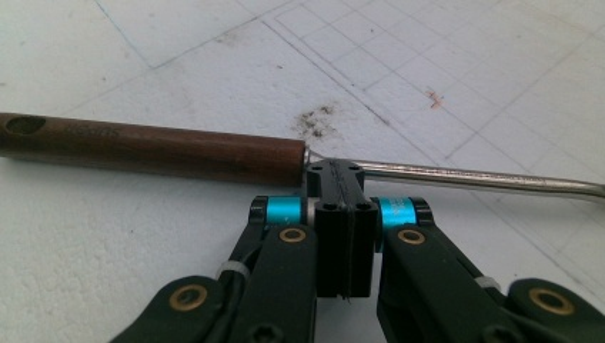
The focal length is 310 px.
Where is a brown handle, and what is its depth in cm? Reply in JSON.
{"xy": [147, 149], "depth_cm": 11.4}
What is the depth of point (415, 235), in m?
0.071
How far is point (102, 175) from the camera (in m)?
0.122
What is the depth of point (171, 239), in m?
0.108
